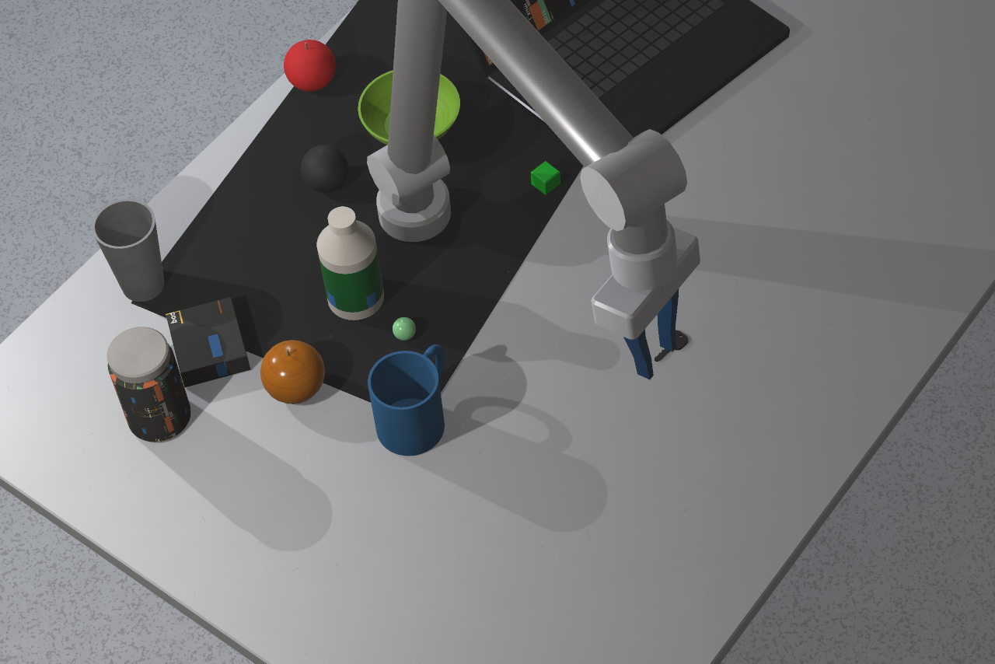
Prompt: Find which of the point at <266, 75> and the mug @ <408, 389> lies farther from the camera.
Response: the point at <266, 75>

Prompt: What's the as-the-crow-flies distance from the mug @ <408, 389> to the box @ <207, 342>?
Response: about 0.23 meters

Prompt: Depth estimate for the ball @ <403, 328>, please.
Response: about 2.23 meters

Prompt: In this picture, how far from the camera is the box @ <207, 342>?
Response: about 2.23 meters

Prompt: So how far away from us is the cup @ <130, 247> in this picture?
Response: about 2.20 meters

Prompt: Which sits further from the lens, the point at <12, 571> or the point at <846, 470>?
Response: the point at <12, 571>

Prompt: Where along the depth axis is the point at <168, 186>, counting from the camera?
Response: about 2.40 meters

